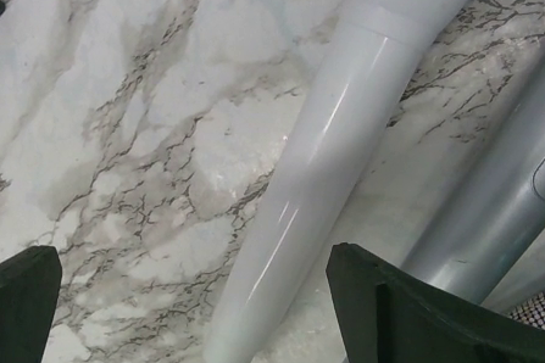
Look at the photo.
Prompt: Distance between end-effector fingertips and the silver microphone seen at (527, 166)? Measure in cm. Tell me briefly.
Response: I'd put it at 11 cm.

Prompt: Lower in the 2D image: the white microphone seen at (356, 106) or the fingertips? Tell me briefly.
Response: In the 2D image, the fingertips appear lower than the white microphone seen at (356, 106).

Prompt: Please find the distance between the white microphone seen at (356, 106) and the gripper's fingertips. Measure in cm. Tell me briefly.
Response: Around 9 cm, I'd say.

